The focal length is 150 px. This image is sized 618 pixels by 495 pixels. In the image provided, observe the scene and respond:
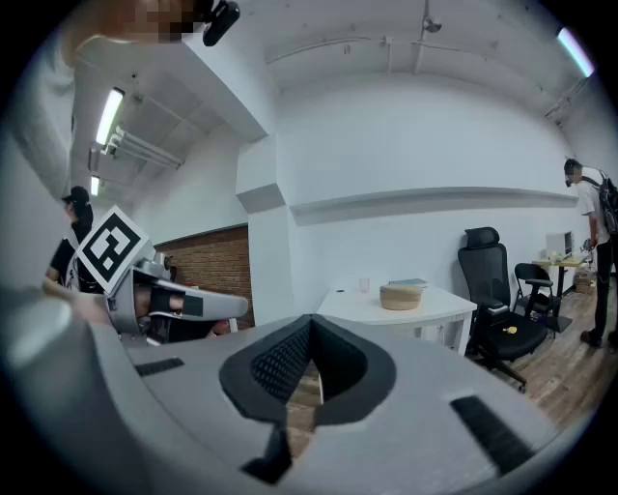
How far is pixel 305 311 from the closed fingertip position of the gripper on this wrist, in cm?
129.1

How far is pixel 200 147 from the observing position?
180.2cm

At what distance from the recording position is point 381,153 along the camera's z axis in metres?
1.011

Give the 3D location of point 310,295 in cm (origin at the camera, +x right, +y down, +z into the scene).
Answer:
(0.2, 46.8, 126.2)

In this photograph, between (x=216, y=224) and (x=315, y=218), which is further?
(x=216, y=224)

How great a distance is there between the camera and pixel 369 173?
3.385 ft

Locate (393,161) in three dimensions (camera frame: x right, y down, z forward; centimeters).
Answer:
(66.5, -64.8, 98.4)

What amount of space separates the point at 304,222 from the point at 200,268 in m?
1.617

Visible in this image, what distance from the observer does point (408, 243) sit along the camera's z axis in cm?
106.3

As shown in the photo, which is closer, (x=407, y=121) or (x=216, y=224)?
(x=407, y=121)

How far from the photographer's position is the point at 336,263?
121.8cm

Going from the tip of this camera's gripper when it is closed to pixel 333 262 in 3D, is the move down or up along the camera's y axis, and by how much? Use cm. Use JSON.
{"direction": "down", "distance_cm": 11.2}

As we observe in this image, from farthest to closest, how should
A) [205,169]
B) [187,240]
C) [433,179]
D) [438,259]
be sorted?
[187,240], [205,169], [438,259], [433,179]

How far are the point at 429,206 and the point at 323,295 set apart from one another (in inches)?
47.23

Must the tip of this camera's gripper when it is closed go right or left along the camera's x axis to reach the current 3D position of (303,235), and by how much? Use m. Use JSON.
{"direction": "left", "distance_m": 0.052}

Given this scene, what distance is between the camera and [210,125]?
1.702m

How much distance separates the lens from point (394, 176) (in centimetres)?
97.7

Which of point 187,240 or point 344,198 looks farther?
point 187,240

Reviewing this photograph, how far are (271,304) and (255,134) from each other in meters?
1.520

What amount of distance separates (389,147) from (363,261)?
0.985m

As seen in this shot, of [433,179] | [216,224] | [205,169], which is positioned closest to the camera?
[433,179]

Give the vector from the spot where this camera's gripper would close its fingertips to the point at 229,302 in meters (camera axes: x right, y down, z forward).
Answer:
(-0.071, 0.004, 0.018)

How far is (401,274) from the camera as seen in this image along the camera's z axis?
1.064 metres

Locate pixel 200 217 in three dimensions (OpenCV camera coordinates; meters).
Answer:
(-1.408, -0.335, 1.598)

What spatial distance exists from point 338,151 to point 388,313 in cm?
123.2

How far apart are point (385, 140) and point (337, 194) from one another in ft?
2.164

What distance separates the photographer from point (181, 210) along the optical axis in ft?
5.794
